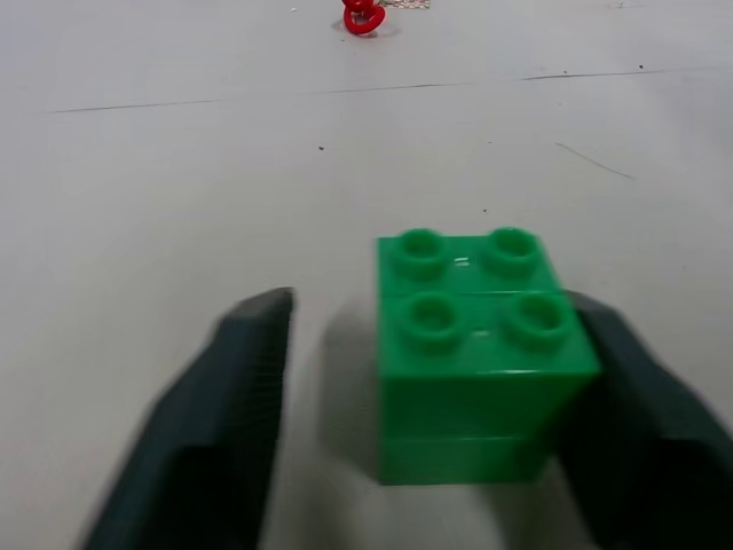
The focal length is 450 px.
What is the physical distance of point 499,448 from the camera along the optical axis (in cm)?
7.9

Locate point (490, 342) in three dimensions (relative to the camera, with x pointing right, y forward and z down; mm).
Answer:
(19, 69, 10)

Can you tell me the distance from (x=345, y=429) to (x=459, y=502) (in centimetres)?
2.7

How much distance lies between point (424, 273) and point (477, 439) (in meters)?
0.03

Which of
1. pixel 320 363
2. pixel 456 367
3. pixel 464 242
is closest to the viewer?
pixel 456 367

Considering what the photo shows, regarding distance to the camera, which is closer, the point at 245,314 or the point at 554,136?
the point at 245,314

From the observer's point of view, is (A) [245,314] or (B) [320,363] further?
(B) [320,363]

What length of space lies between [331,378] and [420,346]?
0.04m

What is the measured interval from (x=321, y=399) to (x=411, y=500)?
0.03 meters

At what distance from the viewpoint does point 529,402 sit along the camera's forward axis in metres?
0.07

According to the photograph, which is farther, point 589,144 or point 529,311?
point 589,144

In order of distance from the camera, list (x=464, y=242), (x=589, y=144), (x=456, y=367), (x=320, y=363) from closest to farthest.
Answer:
(x=456, y=367), (x=464, y=242), (x=320, y=363), (x=589, y=144)

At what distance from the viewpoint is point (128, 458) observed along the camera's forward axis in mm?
62

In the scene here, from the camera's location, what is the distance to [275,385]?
0.270 feet

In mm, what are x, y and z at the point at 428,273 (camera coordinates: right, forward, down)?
(11, 78, -1)

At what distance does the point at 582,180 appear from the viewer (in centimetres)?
16.7

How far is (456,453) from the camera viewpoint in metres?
0.08

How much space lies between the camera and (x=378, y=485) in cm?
8.8

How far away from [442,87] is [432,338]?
18.2 centimetres

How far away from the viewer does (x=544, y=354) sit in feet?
0.22

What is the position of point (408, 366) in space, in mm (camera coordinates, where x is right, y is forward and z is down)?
(6, 66, 13)

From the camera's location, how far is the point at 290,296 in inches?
3.84

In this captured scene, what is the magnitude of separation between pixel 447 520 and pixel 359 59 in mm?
222
